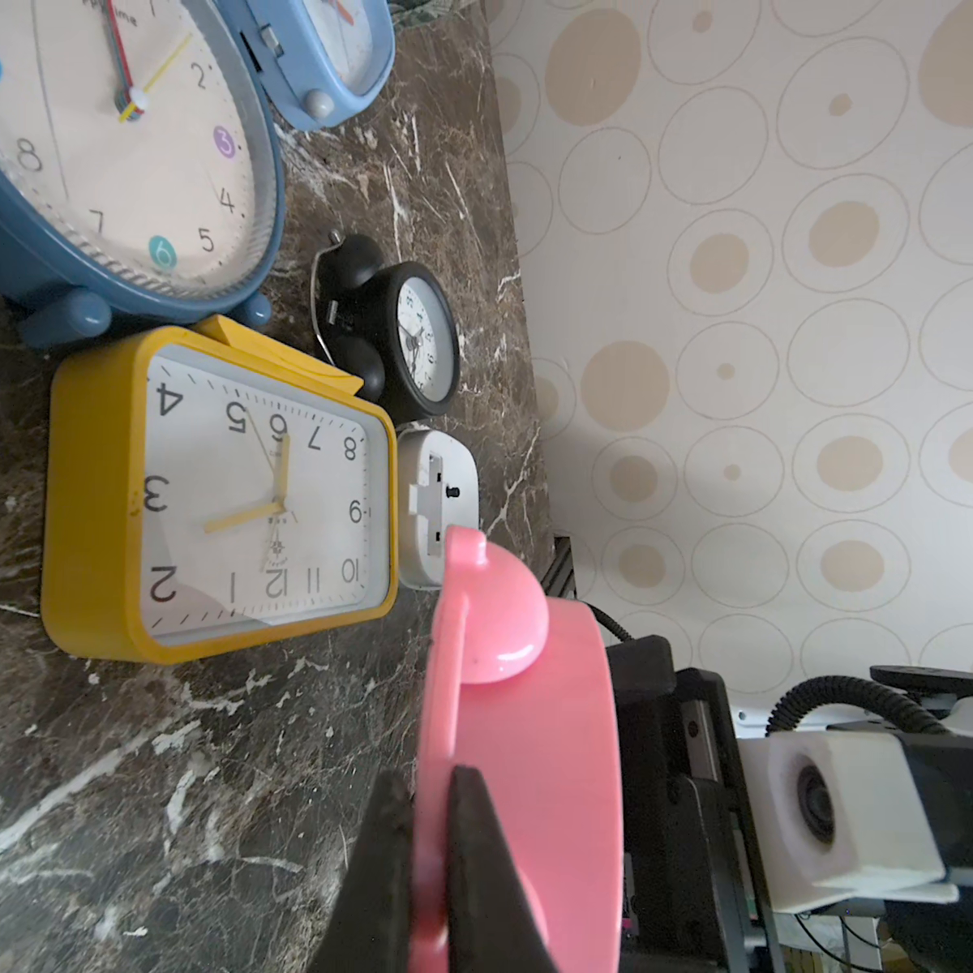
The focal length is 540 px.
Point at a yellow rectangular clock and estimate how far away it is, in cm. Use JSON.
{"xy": [218, 518], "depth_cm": 19.3}
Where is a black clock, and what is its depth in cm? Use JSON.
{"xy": [386, 326], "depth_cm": 27.4}
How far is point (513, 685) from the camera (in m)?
0.12
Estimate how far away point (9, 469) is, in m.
0.16
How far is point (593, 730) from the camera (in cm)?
11.3
